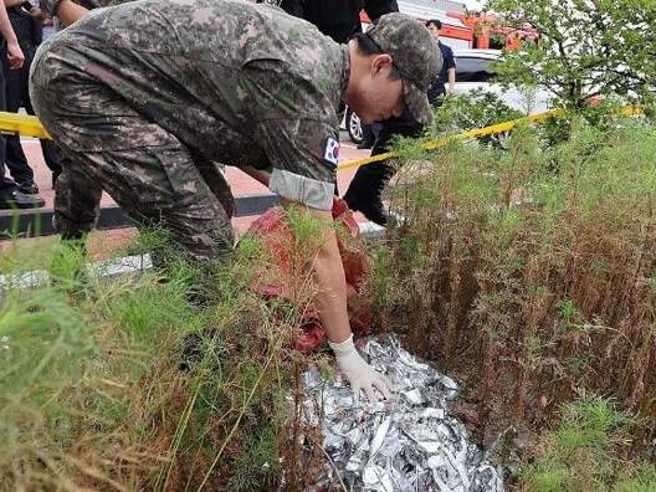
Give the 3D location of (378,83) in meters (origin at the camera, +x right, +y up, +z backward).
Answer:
(0.16, 0.52, -2.12)

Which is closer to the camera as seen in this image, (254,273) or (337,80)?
(254,273)

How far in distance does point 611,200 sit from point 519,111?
5.45ft

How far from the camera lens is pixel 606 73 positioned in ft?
11.2

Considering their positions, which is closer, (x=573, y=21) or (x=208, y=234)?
(x=208, y=234)

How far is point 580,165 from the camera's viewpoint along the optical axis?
2291 mm

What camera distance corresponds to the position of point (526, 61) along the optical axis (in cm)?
349

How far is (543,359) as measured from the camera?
1785 millimetres

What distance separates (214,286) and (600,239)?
3.70ft

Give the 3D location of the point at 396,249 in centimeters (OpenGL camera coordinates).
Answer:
(25, -1, -242)

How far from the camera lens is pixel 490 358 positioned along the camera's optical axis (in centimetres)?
187

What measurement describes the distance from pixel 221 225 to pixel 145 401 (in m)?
1.04

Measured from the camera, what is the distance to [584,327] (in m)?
1.73

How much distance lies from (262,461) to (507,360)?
0.78 meters

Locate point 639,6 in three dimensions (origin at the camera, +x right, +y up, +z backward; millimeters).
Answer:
(1528, 1174, -3278)

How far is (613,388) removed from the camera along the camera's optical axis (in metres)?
1.91

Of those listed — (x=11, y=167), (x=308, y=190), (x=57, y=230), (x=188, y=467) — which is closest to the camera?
(x=188, y=467)

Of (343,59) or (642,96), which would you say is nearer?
(343,59)

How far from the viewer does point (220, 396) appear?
1493 millimetres

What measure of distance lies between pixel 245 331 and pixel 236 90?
0.83 m

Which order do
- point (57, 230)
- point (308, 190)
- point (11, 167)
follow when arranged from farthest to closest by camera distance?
point (11, 167) > point (57, 230) > point (308, 190)

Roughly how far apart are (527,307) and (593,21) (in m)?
2.31

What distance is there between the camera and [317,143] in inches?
73.3
